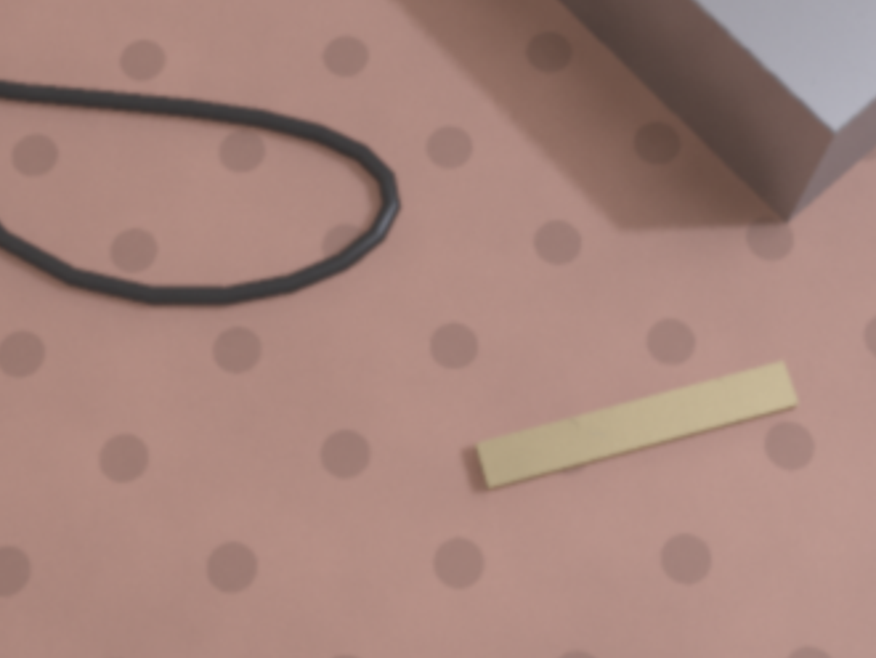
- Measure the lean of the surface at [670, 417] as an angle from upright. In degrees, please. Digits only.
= 90
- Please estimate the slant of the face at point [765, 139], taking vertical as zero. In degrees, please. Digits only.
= 0
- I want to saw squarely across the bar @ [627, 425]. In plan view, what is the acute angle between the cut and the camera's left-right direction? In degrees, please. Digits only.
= 76
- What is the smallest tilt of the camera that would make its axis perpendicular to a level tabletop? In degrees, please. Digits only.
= 18
